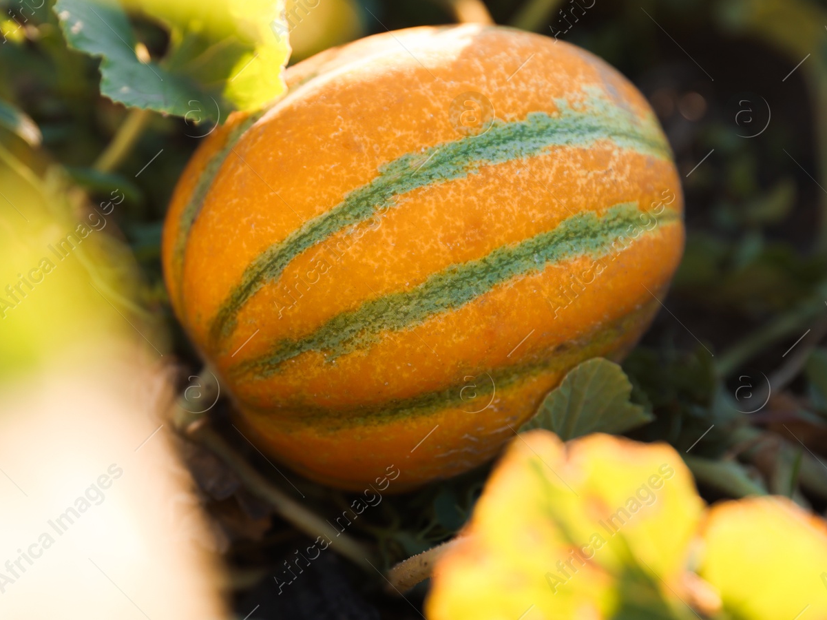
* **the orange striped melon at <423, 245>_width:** 16 cm
